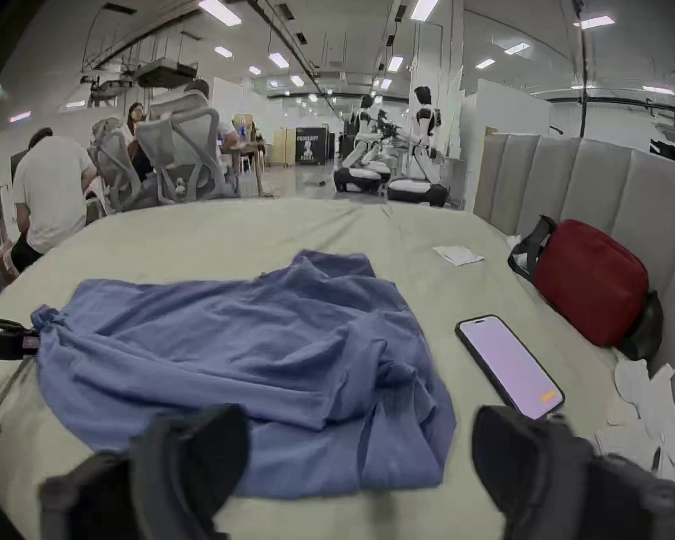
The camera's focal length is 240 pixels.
**Question:** Say the depth of the point at (343, 333). Measure in inches. Answer in JSON.
**Answer:** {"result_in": 8.8}

**Question:** How far away from the viewer does the point at (213, 235) sit (inches)? Answer in JSON.
**Answer:** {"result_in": 22.5}

**Question:** Distance of the point at (354, 461) from the lens (inches)? Answer in JSON.
**Answer:** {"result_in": 5.2}

**Question:** How far is the point at (551, 173) from me, looking through this camera (inches)? Answer in JSON.
**Answer:** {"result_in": 16.8}

**Question:** For this image, determine the depth of the point at (443, 170). Measure in inches. Answer in JSON.
**Answer:** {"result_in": 117.5}

**Question:** Checking: how far is the point at (225, 278) from my camera right now (inches)? Answer in JSON.
**Answer:** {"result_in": 15.2}

**Question:** From where this photo was taken, how far away is the point at (300, 458) (inches)? Answer in JSON.
**Answer:** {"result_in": 5.3}

